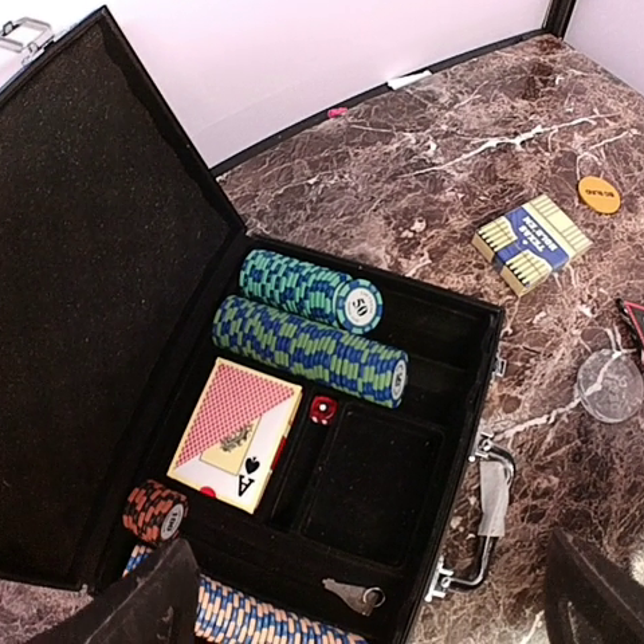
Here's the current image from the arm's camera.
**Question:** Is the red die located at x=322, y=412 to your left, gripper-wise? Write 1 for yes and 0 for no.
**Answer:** 1

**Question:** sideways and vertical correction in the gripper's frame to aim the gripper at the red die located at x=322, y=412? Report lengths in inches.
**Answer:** Left: 1.1 inches and down: 3.6 inches

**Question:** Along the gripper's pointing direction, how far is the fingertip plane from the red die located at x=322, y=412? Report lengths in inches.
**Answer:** About 7.6 inches

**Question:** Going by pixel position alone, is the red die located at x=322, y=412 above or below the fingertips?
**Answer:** Above

